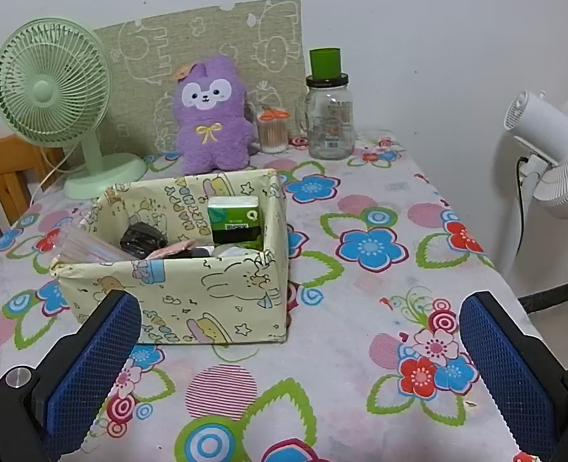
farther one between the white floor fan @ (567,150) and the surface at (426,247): white floor fan @ (567,150)
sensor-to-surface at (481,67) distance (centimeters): 70.4
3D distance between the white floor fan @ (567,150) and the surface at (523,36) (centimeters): 29.0
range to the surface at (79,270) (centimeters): 28.3
